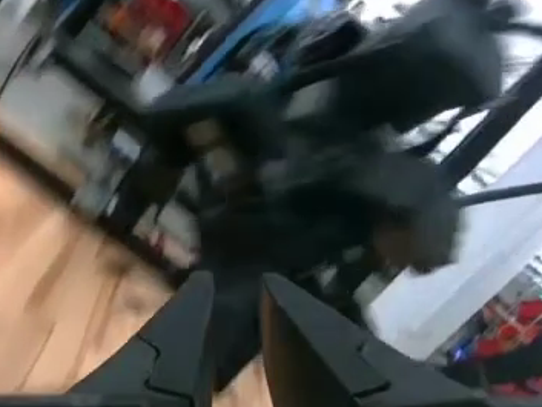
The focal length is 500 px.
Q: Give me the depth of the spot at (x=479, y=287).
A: 441.7 cm
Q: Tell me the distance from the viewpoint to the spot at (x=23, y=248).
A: 58.1 cm
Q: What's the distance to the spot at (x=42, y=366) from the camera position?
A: 44.8 cm
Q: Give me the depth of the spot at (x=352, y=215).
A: 25.4 cm
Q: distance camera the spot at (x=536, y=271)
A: 471.9 cm
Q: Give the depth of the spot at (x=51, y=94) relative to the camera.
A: 347.7 cm
